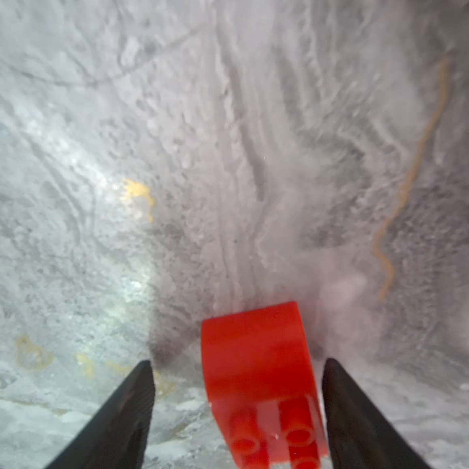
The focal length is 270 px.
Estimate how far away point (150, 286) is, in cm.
8.6
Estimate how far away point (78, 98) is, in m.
0.06
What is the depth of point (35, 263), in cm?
8.2
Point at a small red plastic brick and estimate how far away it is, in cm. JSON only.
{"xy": [259, 378], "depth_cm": 7.9}
